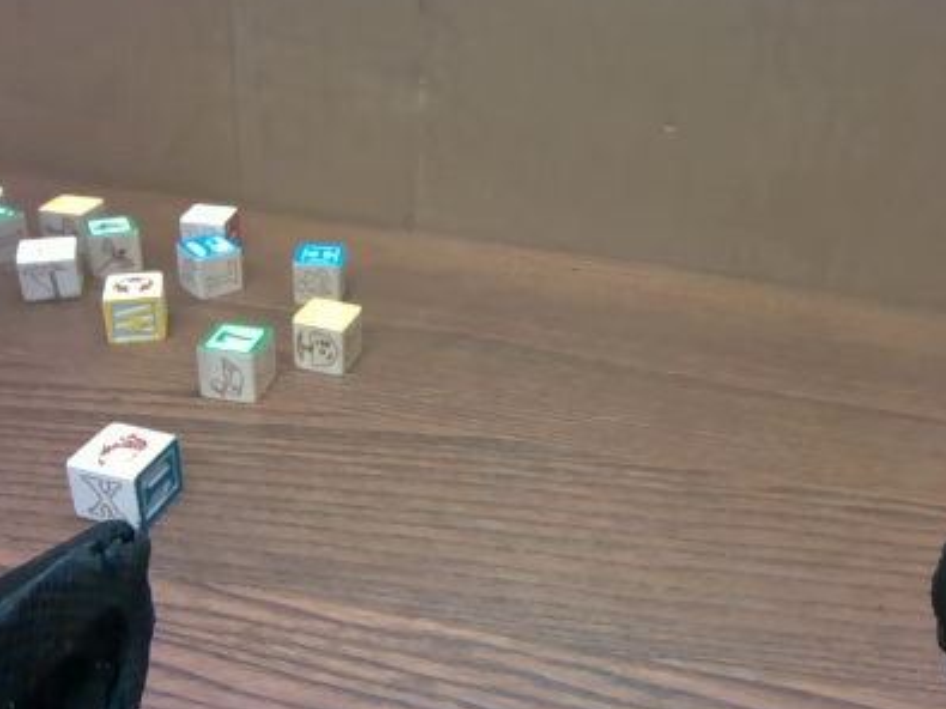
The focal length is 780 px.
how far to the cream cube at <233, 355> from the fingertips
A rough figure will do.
14 inches away.
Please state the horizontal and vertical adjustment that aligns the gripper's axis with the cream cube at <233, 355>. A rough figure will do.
It's 7 inches left and 5 inches down in the gripper's frame.
